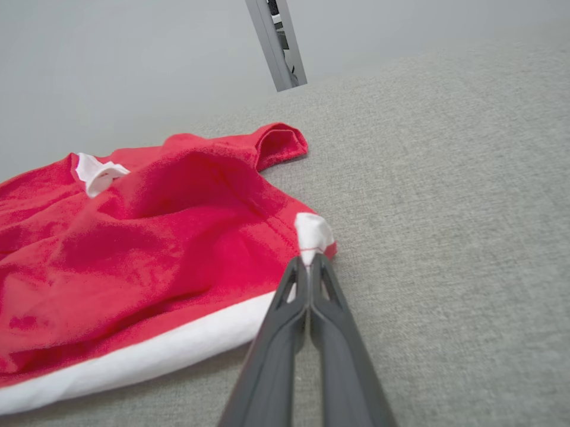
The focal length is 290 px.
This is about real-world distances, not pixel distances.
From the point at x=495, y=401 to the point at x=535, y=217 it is 8.2 centimetres.
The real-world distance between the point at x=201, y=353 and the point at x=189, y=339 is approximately 0.7 centimetres.
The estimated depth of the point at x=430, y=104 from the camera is 21.2 centimetres.
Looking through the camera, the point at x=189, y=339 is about 11.7 centimetres away.
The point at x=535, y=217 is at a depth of 12.1 centimetres.
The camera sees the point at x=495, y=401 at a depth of 8.3 centimetres.
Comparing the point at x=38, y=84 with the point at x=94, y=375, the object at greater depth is the point at x=38, y=84.
